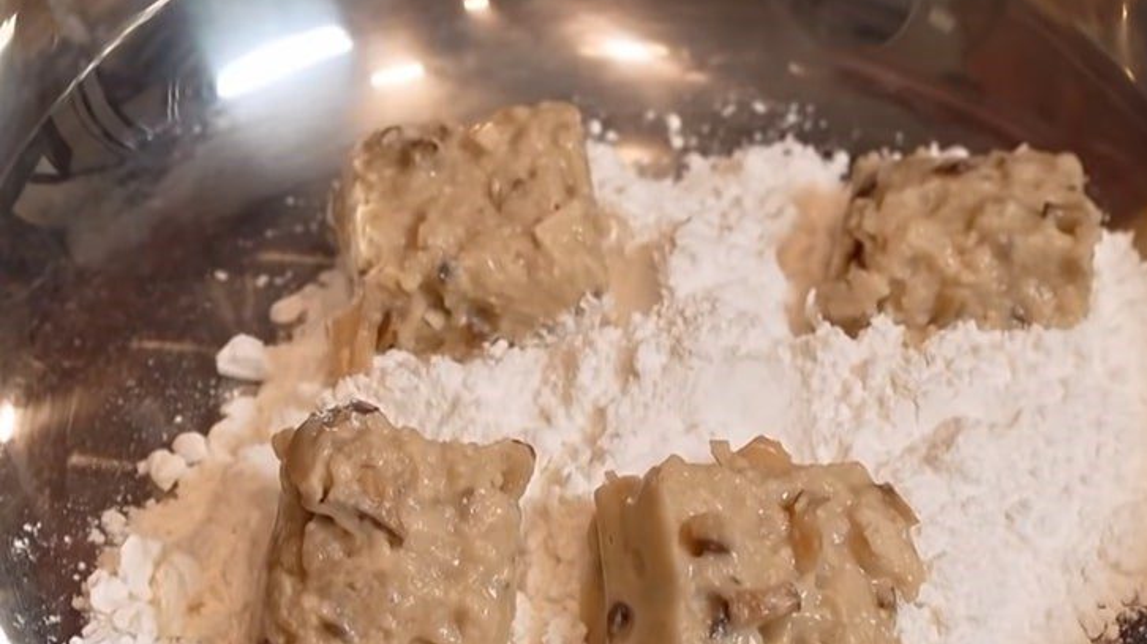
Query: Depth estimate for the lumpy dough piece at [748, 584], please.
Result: roughly 35.2 cm
